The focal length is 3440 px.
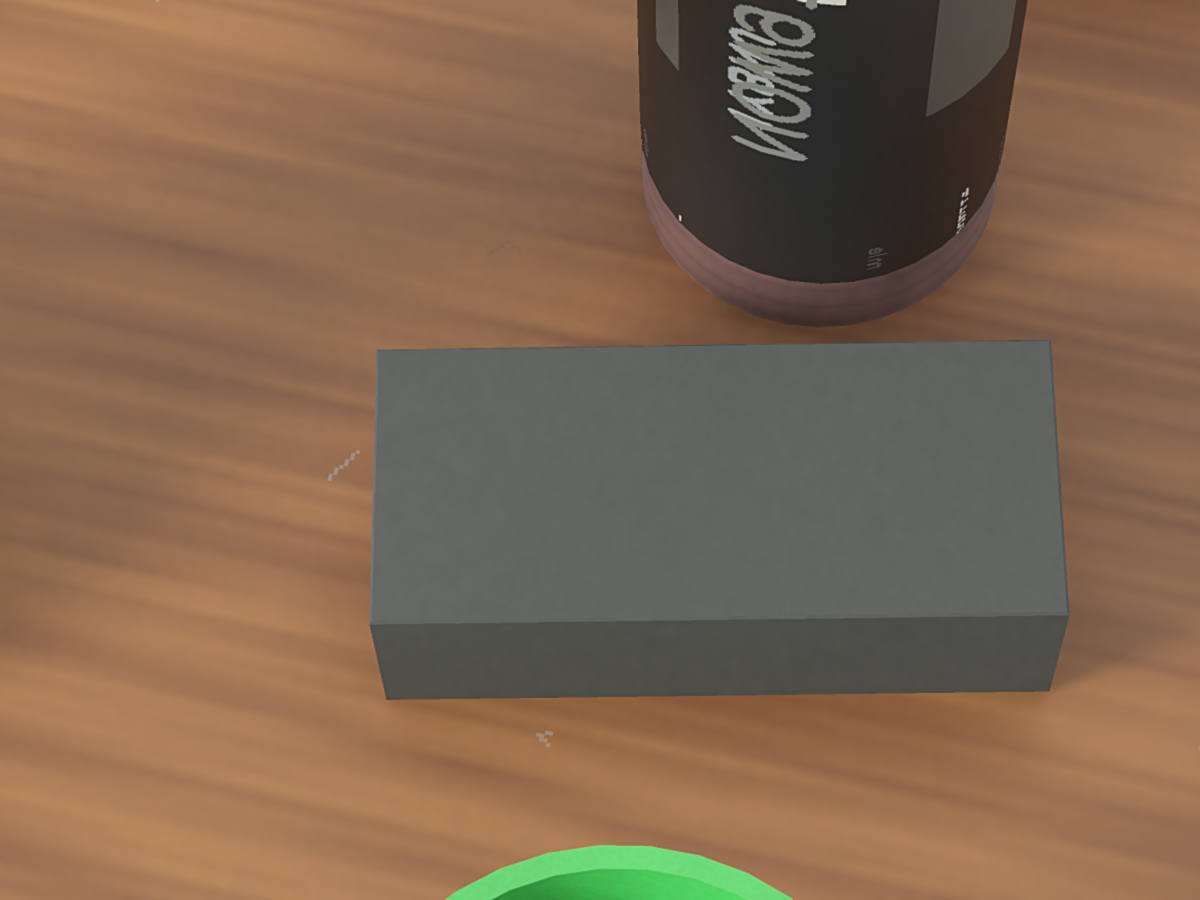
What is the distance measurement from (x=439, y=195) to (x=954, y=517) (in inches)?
4.36

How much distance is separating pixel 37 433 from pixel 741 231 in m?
0.116

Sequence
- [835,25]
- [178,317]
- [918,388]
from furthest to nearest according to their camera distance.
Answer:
[178,317], [918,388], [835,25]

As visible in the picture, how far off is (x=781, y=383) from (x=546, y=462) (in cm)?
3.7

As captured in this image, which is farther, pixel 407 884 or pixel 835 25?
pixel 407 884

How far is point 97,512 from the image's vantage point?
0.537 m

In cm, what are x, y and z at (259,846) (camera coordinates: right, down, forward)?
(-5.1, 5.9, 51.3)

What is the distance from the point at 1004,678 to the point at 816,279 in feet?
0.226

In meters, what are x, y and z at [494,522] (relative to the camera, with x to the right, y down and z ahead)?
(-0.015, 0.011, 0.501)

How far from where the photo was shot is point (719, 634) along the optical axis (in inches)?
19.64

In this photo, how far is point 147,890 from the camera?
0.511 m

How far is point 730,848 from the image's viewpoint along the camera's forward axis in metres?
0.511

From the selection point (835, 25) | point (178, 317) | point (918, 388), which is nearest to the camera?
point (835, 25)

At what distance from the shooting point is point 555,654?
50.6 cm

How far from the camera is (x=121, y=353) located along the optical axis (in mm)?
549

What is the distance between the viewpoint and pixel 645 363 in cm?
51.1

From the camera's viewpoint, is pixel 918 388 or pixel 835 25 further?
pixel 918 388

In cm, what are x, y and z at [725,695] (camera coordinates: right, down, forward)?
(1.9, 3.7, 52.1)

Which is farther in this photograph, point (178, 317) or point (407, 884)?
point (178, 317)

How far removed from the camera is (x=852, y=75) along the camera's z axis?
47.8 cm

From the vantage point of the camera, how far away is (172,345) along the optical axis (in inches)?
21.62

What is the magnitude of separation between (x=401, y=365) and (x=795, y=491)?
0.062 meters
